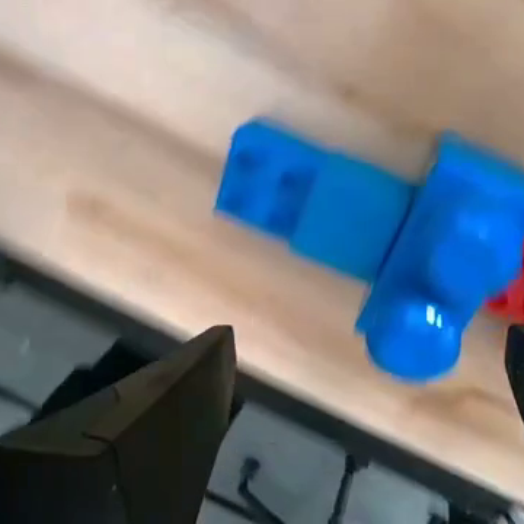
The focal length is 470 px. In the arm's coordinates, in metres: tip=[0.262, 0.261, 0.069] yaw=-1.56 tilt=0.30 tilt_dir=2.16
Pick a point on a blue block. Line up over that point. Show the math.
Blue block: at (453, 264)
Spot straight below the gripper: (395, 276)
Gap right in the picture: about 0.015 m
Gap up in the picture: about 0.011 m
Picture right, in the arm's axes = (cos(yaw), sin(yaw)) = (cos(-1.56), sin(-1.56)) = (0.011, -1.000)
Picture up, in the arm's axes = (-sin(yaw), cos(yaw)) = (1.000, 0.011)
Move = gap right * picture right + gap up * picture up = 0.015 * (0.011, -1.000) + 0.011 * (1.000, 0.011) = (0.011, -0.015) m
New position = tip + move = (0.262, 0.261) + (0.011, -0.015) = (0.273, 0.246) m
Distance to move = sqrt(0.011^2 + (-0.015)^2) = 0.019 m
Lined up to begin with (within 0.02 m)? 0.019 < 0.02, so yes
